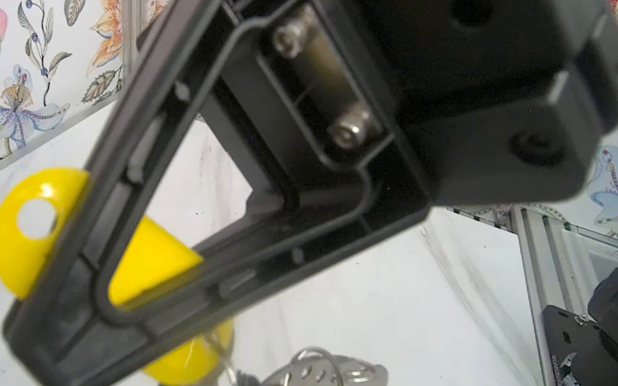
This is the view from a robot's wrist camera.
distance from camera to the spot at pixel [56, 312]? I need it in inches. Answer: Depth: 2.4 in.
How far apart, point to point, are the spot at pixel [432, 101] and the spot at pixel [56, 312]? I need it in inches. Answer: Straight line: 3.1 in.
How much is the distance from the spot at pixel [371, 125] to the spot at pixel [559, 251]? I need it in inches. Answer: The distance is about 28.1 in.
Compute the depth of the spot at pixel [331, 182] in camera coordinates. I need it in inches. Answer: 3.6 in or so.
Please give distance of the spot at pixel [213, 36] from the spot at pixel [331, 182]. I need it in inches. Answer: I get 1.5 in.
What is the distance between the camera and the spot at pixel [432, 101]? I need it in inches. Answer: Looks like 3.6 in.
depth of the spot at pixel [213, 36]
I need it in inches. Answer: Roughly 2.8 in from the viewpoint.
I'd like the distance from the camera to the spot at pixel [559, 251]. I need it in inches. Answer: The camera is 28.1 in from the spot at pixel [559, 251].
